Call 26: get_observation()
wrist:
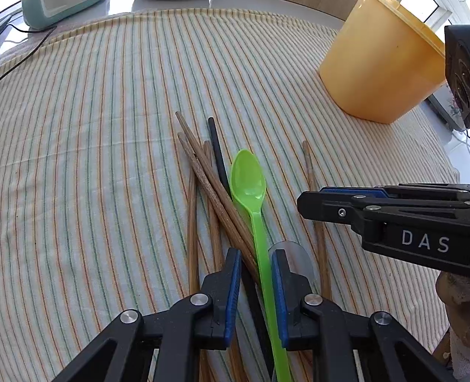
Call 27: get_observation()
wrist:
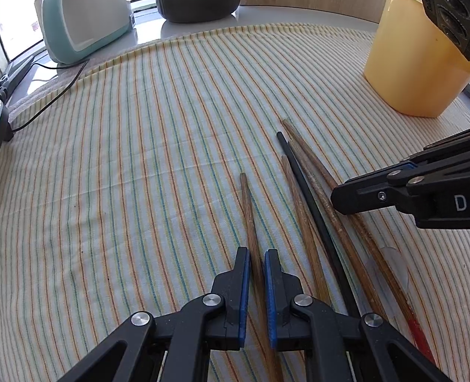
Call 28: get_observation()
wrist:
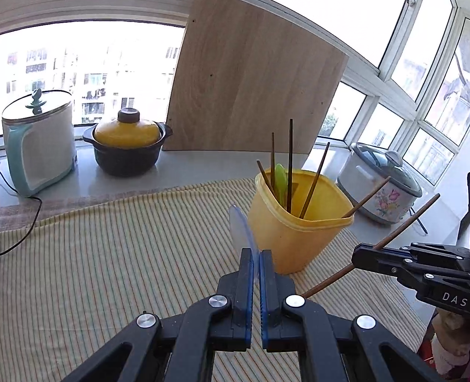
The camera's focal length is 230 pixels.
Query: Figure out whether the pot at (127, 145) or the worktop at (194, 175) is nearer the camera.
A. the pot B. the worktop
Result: A
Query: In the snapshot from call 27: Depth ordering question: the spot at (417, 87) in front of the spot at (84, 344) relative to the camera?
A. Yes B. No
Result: B
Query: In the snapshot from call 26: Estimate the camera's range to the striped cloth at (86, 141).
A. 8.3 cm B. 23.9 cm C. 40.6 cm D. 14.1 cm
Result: D
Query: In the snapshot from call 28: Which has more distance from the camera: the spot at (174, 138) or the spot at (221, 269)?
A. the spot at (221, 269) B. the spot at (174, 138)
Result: B
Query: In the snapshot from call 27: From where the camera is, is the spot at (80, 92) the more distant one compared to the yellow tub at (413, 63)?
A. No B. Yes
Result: B
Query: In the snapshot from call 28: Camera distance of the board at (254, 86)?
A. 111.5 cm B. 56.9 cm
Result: B
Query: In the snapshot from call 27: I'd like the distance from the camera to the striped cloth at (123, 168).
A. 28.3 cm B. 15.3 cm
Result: B
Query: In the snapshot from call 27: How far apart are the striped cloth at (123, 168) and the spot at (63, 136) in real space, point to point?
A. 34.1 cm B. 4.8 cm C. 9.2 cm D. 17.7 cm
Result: C
